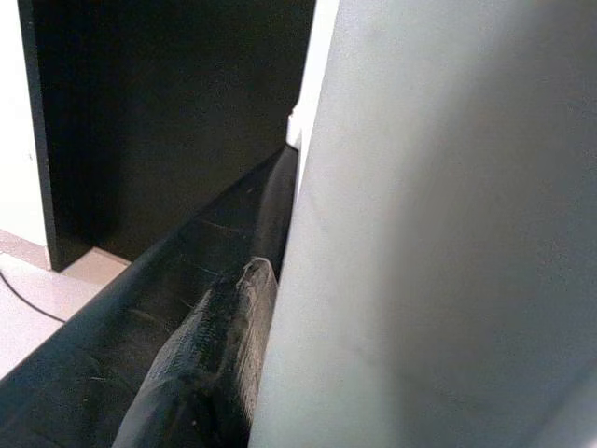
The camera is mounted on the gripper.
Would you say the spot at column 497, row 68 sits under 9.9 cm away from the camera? Yes
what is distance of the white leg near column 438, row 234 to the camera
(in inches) 1.9 in from the camera.
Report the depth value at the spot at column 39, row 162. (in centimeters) 89.4 cm, roughly.
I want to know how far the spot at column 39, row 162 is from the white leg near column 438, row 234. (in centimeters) They're about 108.1 cm apart.
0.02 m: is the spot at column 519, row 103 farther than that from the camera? Yes
